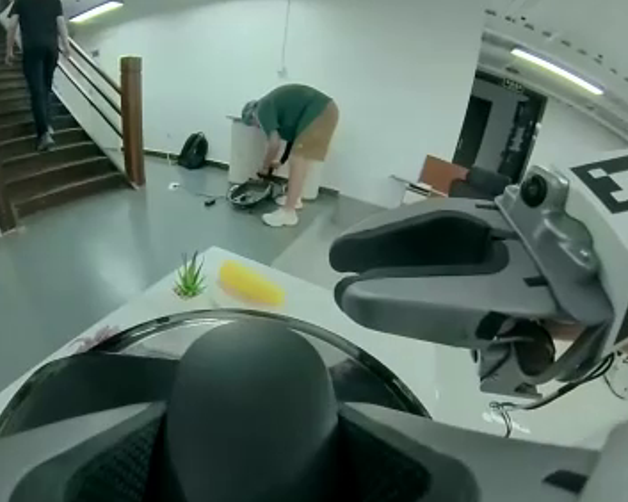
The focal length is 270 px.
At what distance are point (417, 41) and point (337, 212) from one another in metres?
1.935

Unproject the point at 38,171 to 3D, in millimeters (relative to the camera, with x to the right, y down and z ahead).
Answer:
(-2408, -793, 1584)

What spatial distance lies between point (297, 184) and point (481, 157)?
509.8cm

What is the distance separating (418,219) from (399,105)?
3.009m

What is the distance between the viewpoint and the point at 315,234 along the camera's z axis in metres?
2.405

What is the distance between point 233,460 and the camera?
67 mm

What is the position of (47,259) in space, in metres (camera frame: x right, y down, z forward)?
(-1.609, 0.022, 1.136)

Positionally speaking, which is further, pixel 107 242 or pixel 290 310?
pixel 107 242

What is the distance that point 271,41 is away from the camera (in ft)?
8.722

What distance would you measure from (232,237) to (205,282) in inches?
54.61

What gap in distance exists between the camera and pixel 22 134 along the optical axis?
161.9 centimetres

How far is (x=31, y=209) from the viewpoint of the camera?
4.644 feet

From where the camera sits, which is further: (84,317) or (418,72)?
(418,72)

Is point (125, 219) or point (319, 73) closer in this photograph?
point (125, 219)

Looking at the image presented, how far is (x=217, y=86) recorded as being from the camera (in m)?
2.998

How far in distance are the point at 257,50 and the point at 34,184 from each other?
9.065ft

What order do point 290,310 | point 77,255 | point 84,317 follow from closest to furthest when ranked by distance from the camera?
point 290,310, point 84,317, point 77,255

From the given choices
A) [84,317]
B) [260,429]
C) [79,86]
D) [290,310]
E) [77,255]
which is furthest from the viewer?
[79,86]

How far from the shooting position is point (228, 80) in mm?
2948

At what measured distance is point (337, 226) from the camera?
2.652m

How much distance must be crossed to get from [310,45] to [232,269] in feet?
10.043

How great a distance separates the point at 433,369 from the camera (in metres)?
0.513

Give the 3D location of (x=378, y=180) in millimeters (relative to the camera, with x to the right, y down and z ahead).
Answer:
(717, -772, 3006)
